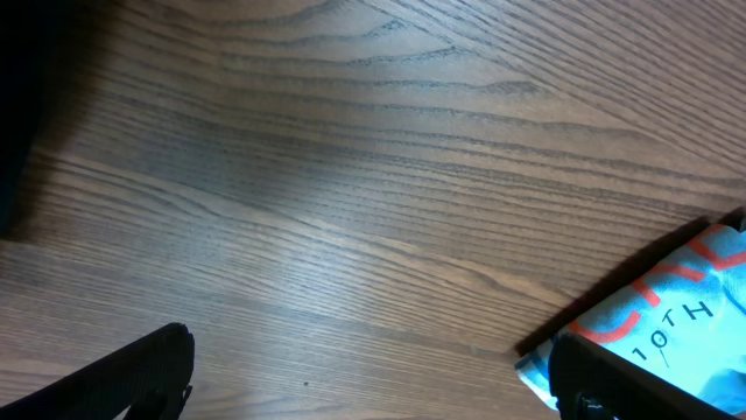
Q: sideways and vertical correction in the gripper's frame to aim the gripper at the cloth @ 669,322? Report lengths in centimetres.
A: Right: 20.4 cm and down: 11.0 cm.
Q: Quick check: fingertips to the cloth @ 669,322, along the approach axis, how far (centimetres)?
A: Approximately 12.7 cm.
